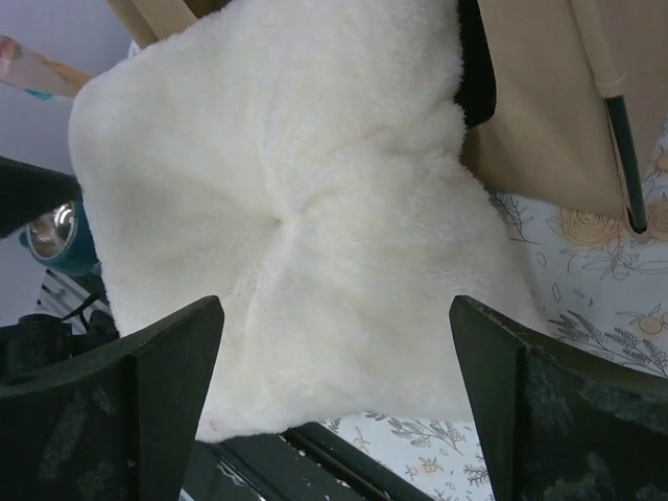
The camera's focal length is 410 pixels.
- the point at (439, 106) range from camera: 22.8cm
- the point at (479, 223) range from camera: 23.4cm
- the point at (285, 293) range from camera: 27.4cm
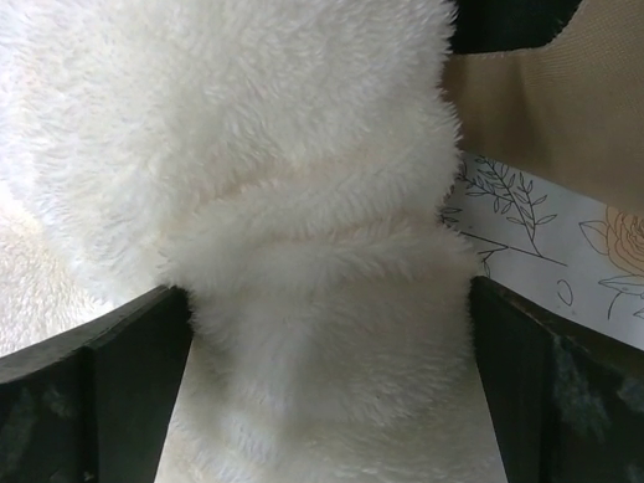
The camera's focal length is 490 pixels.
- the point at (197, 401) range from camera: 14.2cm
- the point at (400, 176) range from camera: 12.2cm
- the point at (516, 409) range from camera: 11.0cm
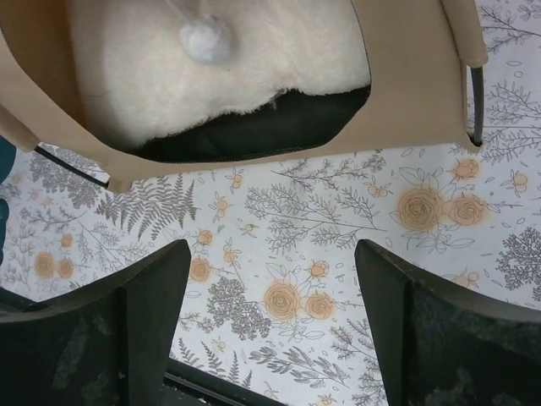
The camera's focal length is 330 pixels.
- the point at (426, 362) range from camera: 8.1cm
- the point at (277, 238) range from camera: 36.6cm
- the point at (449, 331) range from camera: 7.0cm
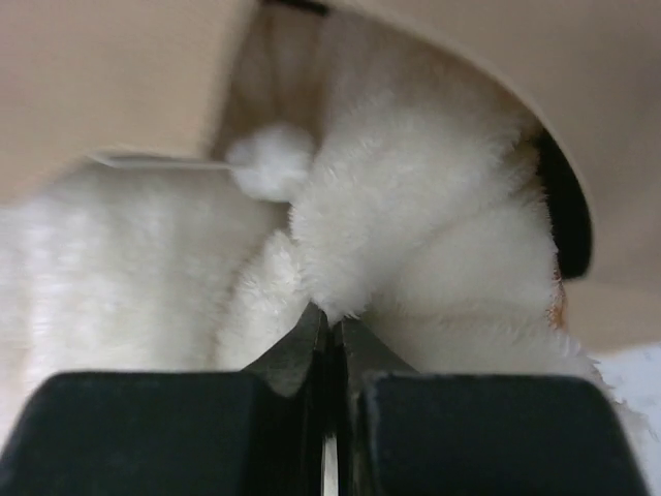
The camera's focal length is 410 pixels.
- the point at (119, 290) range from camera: 16.1cm
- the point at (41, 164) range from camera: 11.2cm
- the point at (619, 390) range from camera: 23.8cm
